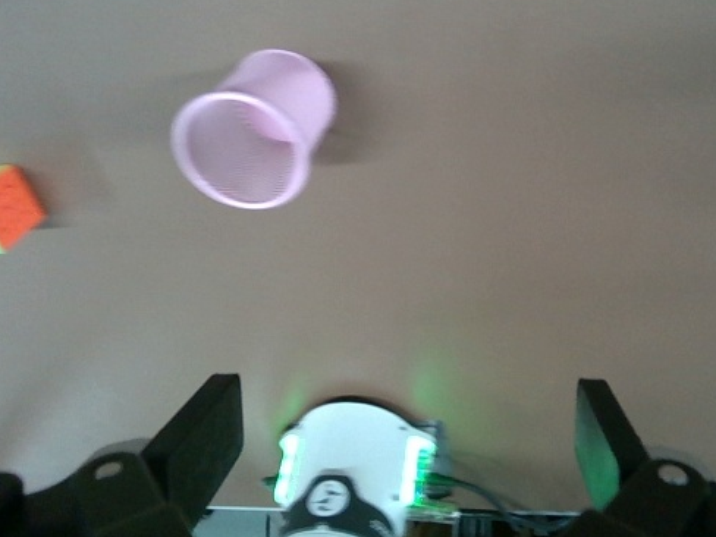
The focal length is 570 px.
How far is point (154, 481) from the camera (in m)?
0.106
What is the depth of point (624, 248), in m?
0.524
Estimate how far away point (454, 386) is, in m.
0.641
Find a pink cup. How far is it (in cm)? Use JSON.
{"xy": [245, 140], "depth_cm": 46.4}
